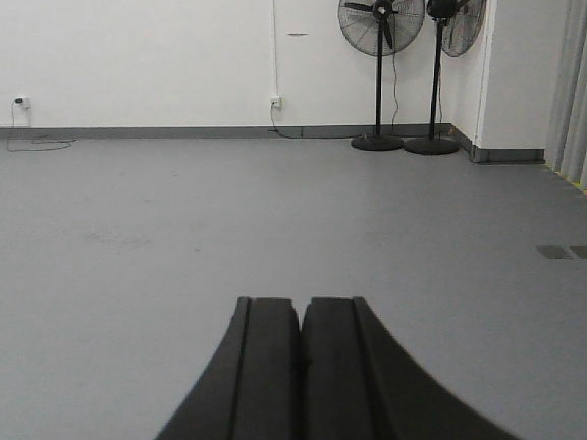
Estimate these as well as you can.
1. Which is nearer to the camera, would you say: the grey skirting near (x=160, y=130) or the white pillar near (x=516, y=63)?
the white pillar
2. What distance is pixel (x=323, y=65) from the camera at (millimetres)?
3853 mm
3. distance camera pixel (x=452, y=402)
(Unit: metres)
0.096 m
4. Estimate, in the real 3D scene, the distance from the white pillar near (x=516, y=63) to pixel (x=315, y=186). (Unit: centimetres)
142.1 cm
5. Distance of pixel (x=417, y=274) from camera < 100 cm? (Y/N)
N
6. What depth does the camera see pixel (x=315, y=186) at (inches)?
116.9 in
